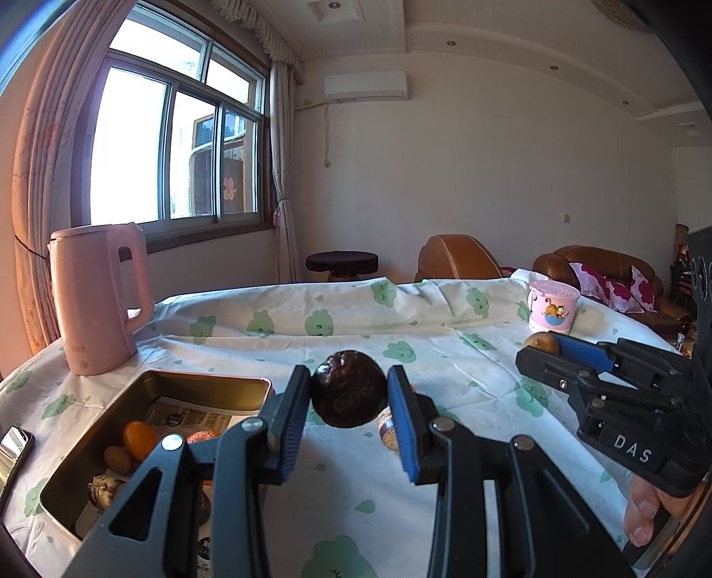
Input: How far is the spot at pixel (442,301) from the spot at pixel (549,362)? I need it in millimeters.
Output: 337 mm
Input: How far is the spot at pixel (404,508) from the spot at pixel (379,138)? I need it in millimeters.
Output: 2670 mm
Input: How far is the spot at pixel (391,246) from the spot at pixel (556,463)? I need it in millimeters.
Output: 2446 mm
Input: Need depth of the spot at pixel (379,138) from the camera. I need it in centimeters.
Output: 219 cm
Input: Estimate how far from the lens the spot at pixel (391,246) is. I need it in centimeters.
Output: 249 cm
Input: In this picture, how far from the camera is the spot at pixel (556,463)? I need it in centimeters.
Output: 15 cm
